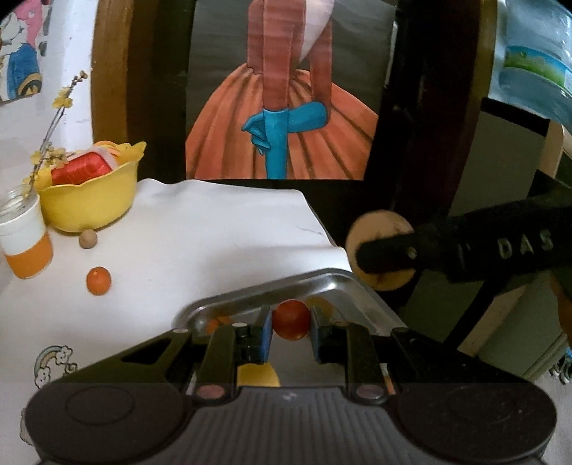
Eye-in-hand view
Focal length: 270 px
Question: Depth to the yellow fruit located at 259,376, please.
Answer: 159 millimetres.

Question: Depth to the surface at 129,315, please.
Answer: 237 millimetres.

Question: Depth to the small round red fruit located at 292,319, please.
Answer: 132 millimetres.

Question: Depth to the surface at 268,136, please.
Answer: 753 millimetres.

